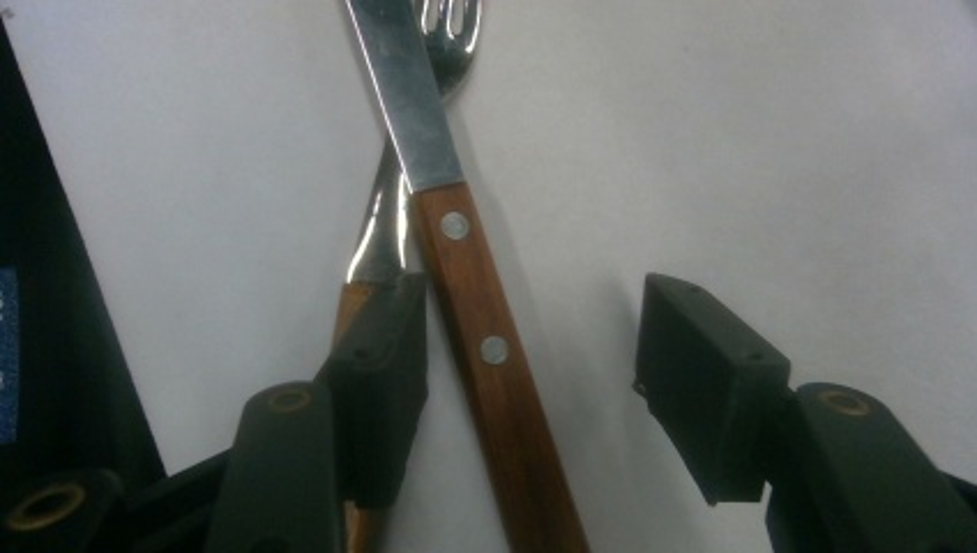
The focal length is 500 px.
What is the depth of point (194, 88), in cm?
12.6
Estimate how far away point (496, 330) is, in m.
0.090
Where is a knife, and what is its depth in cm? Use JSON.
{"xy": [540, 519], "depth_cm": 8.7}
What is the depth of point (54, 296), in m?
0.124
